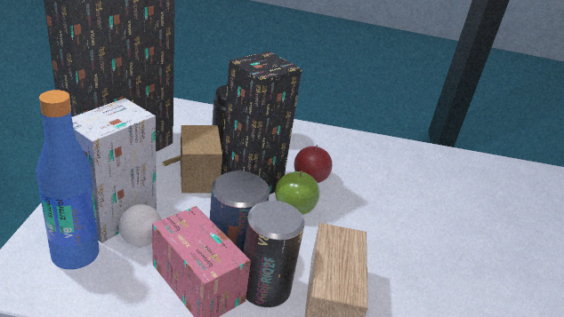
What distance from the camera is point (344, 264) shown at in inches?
23.70

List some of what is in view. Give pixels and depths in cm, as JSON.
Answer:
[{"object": "box", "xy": [118, 160], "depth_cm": 62.4}, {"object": "bottle", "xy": [66, 187], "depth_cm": 55.5}]

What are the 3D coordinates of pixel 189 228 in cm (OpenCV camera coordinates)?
(-11.4, 8.6, 60.9)

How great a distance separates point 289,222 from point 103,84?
1.118 feet

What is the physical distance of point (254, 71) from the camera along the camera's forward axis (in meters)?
0.675

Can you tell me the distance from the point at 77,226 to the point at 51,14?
27.5 cm

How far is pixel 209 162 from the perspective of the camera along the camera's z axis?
75.3 centimetres

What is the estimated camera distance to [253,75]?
2.184 feet

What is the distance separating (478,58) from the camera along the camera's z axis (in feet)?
6.569

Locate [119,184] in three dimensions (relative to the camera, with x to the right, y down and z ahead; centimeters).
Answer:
(-21.2, 3.4, 64.5)

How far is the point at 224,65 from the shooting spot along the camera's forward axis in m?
2.797

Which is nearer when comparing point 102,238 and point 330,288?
point 330,288

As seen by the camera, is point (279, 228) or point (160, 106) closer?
point (279, 228)

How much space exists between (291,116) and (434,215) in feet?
0.945

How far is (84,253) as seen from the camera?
2.037 feet

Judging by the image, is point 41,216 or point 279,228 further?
point 41,216

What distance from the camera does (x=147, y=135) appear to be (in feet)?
2.121

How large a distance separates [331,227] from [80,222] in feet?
1.023
